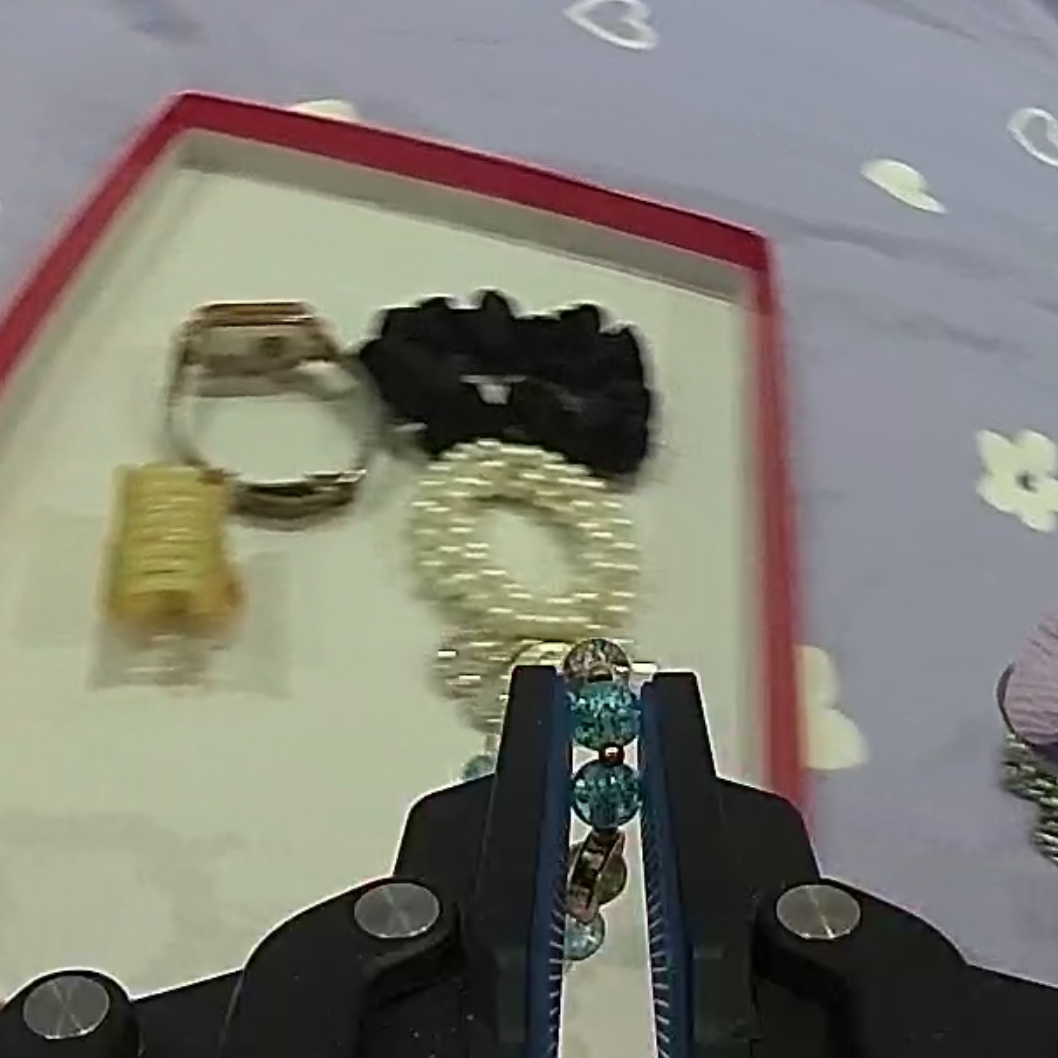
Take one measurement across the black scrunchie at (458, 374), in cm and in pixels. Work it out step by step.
Actual span ≈ 8.5 cm
Edges: (358, 361), (651, 396)
Apparent span = √((651 - 358)² + (396 - 361)²) = 295 px
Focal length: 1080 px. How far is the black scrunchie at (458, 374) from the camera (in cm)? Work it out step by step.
Depth = focal length · actual span / apparent span = 1080 · 8.5 / 295 = 31.1 cm
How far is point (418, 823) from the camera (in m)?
0.093
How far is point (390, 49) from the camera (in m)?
0.395
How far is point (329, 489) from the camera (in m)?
0.268
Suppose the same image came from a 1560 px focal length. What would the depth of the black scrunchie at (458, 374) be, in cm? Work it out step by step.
Depth = focal length · actual span / apparent span = 1560 · 8.5 / 295 = 44.9 cm
